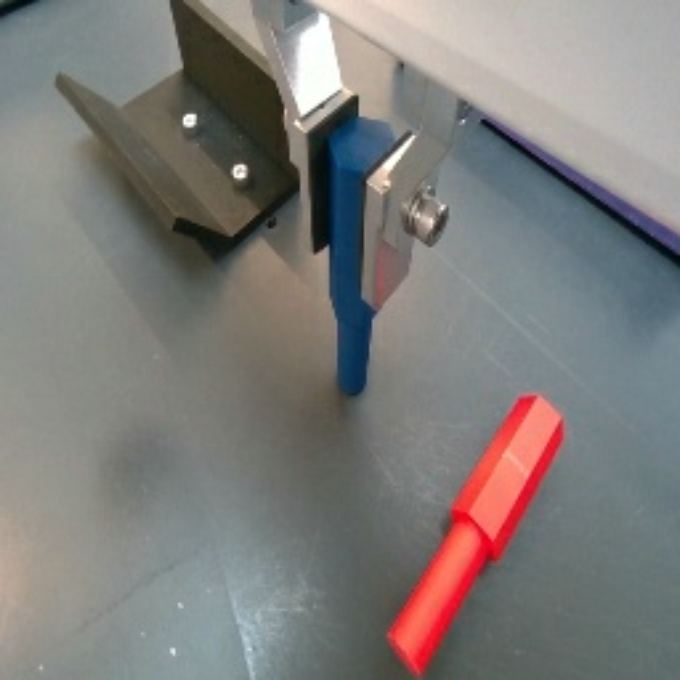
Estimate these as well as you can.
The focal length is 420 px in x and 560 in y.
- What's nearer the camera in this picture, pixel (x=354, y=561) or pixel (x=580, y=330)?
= pixel (x=354, y=561)
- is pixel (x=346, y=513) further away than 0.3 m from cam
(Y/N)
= N.
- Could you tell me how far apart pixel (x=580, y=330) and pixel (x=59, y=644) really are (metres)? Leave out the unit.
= 0.260
